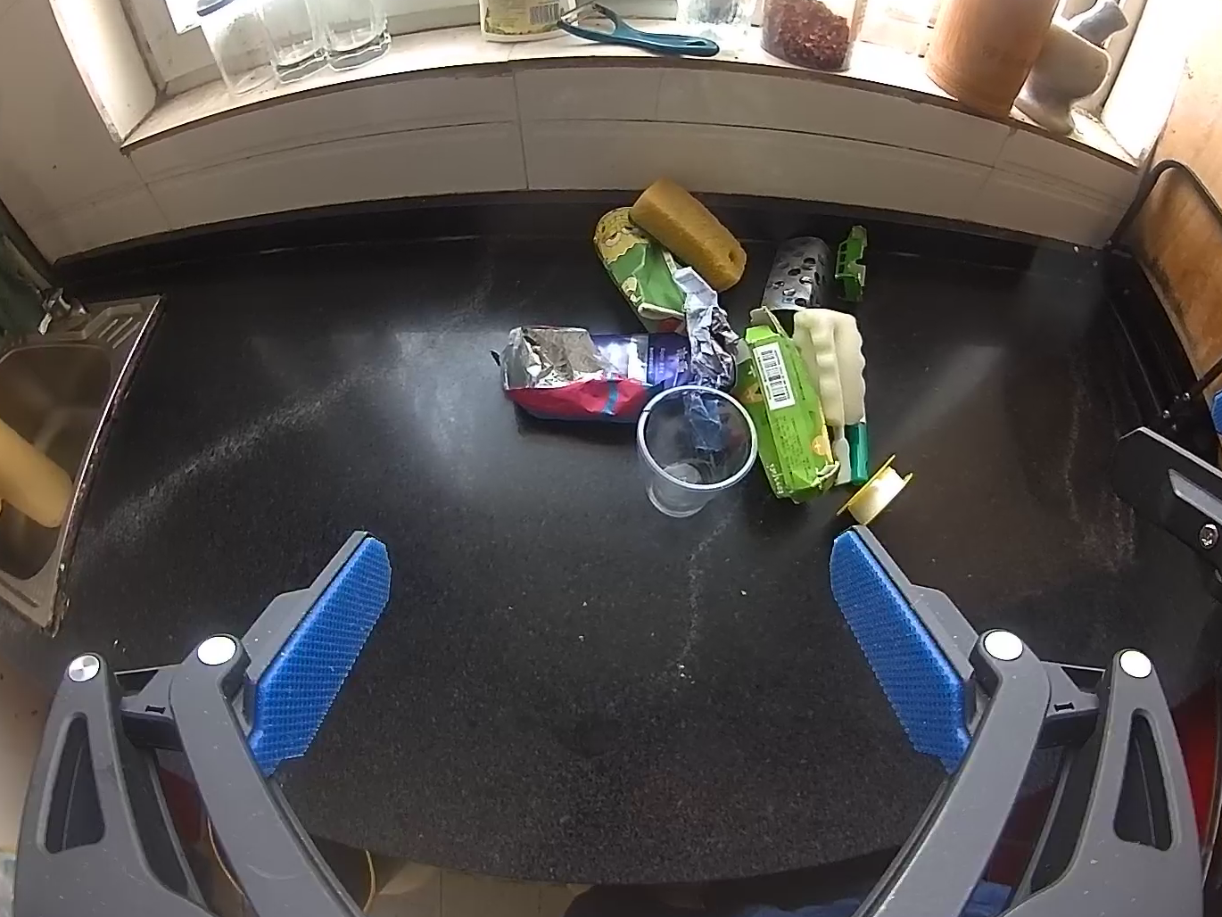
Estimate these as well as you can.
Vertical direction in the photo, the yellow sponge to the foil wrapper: down.
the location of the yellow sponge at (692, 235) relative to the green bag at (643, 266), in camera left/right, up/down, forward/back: 0.038 m to the right, 0.026 m up and 0.002 m forward
